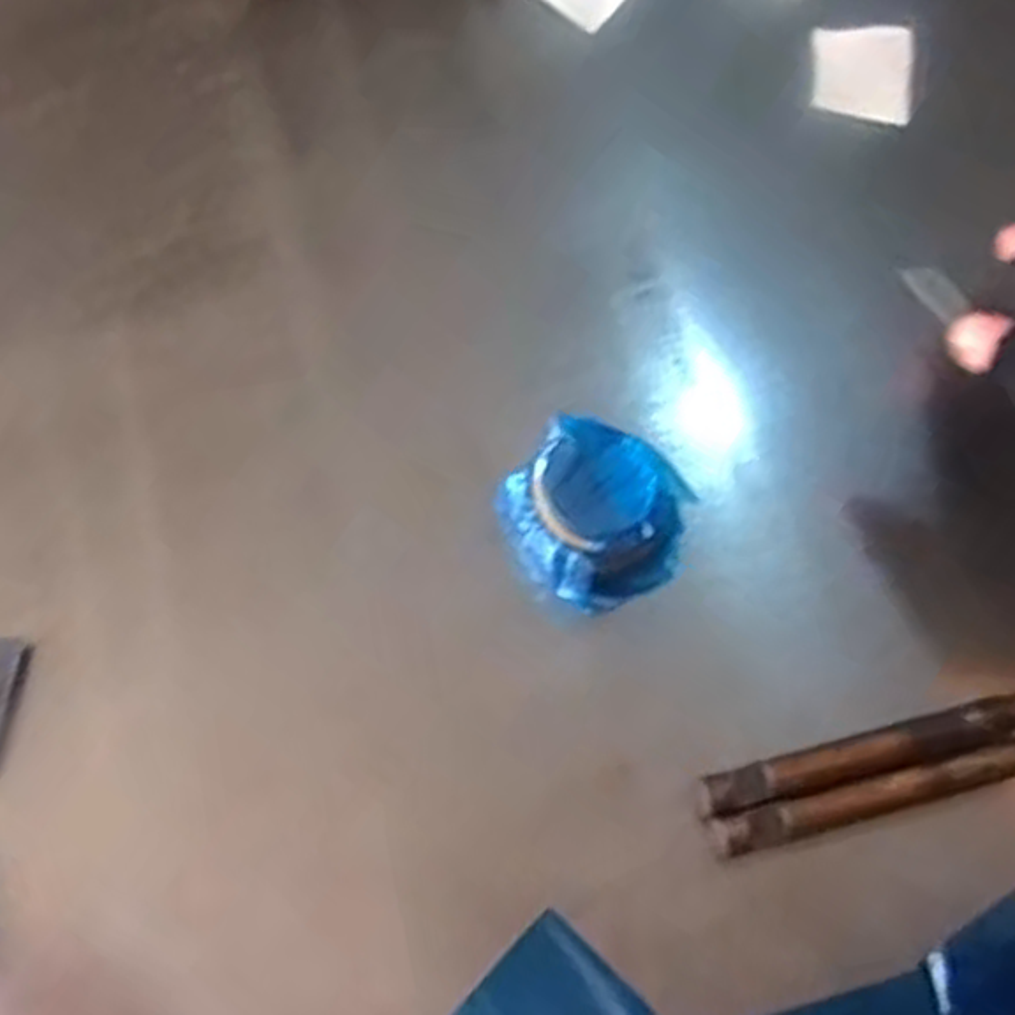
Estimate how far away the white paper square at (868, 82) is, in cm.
58.6
